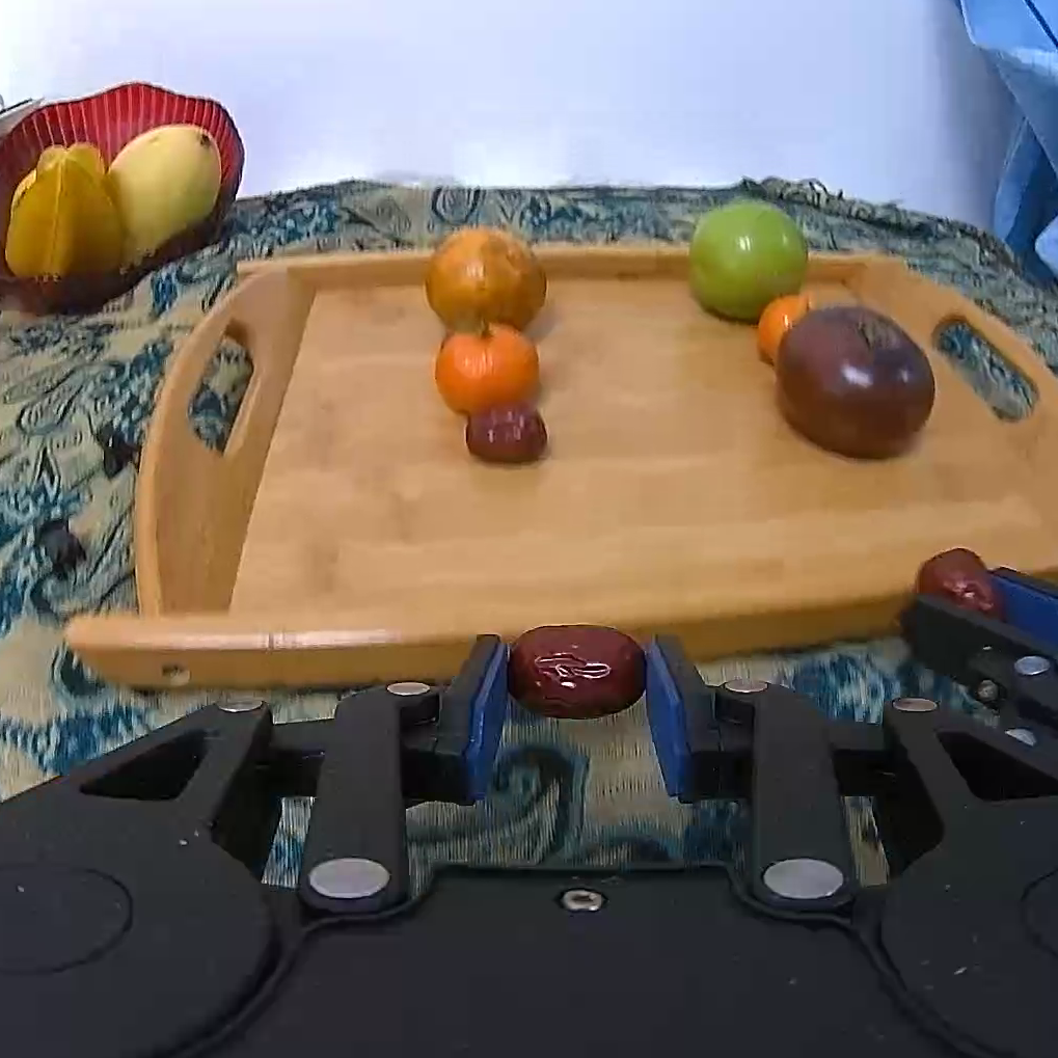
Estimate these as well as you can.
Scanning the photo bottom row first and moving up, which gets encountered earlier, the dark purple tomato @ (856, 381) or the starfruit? the dark purple tomato
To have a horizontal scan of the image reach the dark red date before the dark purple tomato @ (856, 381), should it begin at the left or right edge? left
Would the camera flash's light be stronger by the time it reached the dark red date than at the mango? yes
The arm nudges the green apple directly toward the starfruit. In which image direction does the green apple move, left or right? left
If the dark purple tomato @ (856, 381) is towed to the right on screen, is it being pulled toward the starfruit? no
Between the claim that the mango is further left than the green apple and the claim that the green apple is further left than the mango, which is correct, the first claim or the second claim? the first claim
